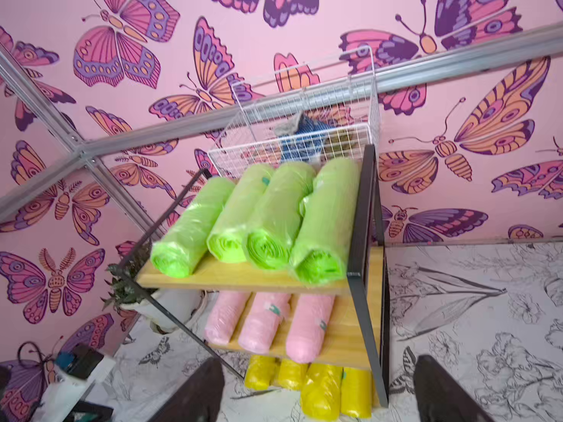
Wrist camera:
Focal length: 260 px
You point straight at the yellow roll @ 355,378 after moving 65 millimeters to the right and 336 millimeters down.
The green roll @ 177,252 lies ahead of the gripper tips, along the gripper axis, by 169 millimeters.
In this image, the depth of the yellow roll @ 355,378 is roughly 450 millimeters.
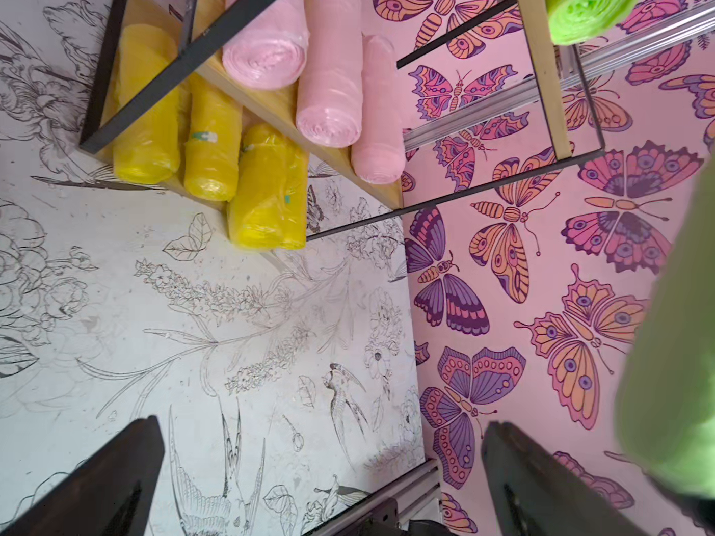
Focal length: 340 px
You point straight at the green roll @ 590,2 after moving 172 millimeters to the right and 120 millimeters up.
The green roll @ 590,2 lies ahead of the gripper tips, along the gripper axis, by 201 millimeters.
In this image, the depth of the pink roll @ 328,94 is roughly 255 millimeters.
